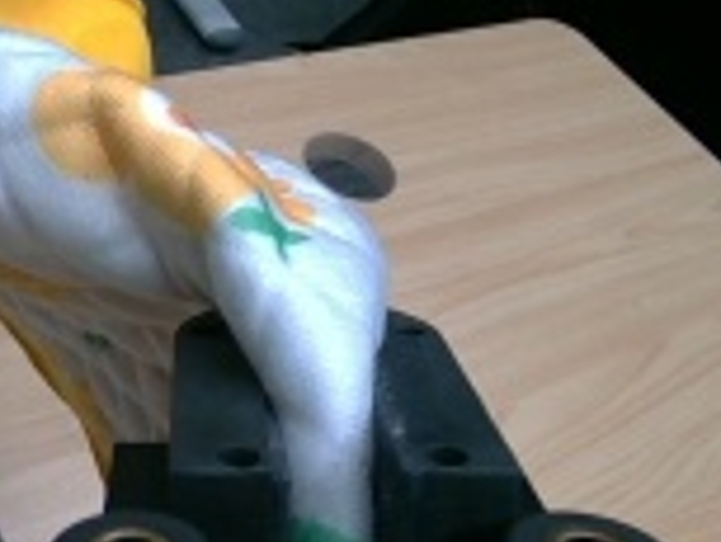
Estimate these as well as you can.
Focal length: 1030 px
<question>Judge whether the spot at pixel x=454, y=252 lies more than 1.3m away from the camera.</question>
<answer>no</answer>
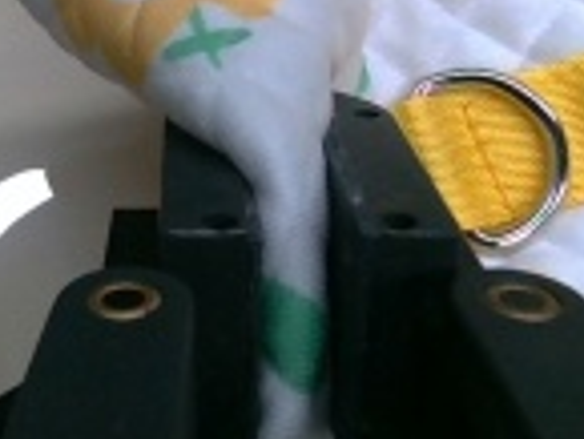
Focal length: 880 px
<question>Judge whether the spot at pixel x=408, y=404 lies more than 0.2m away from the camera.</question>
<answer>no</answer>
